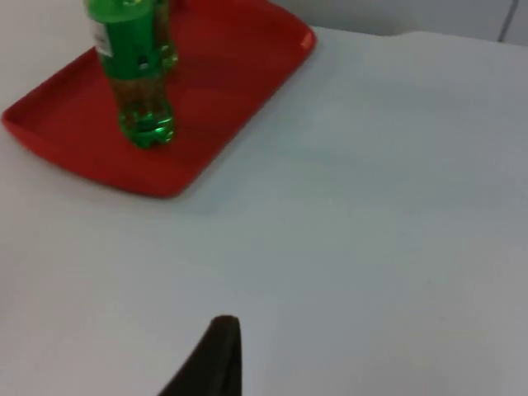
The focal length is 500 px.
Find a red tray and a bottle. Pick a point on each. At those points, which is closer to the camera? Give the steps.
Red tray: at (241, 47), depth ≈ 69.6 cm
Bottle: at (127, 47), depth ≈ 47.1 cm
Comparison: 47.1 < 69.6
Closer to the camera: bottle
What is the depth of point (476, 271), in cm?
45.5
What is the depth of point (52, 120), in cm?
60.5
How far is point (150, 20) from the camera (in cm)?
47.0
